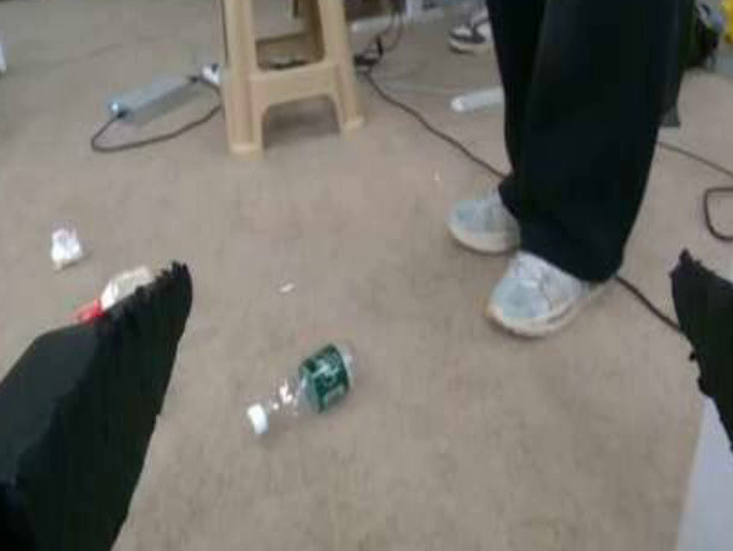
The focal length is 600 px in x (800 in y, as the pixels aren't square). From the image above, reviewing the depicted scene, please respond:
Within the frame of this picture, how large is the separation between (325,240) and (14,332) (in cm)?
60.0

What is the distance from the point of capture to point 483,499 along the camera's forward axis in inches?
29.59

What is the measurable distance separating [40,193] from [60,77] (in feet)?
3.35

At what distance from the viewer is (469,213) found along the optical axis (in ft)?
3.88

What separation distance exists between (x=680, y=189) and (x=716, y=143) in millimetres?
268

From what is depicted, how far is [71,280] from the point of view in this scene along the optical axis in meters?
1.22

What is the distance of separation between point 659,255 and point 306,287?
0.68 meters

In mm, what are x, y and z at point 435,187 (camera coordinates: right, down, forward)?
(161, -158, 1404)

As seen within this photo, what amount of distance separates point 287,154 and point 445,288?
2.252 ft

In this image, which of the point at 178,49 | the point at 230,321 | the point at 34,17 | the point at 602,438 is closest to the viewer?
the point at 602,438

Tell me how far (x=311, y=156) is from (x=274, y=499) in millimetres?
936

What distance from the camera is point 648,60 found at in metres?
0.87

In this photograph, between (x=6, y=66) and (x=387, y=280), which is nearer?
(x=387, y=280)

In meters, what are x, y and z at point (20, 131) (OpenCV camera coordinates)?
(-1.116, -0.349, 1.936)

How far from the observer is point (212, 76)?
6.759 feet

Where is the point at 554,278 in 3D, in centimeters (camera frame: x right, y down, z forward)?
(31.4, 0.3, 98.5)

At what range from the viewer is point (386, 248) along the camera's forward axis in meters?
1.22

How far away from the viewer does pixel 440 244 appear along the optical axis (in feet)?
4.00

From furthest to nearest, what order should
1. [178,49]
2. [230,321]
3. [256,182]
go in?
[178,49], [256,182], [230,321]

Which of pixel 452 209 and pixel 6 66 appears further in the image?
pixel 6 66

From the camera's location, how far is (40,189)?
157.7 centimetres

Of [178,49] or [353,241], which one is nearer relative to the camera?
[353,241]

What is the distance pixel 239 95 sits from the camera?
1597mm
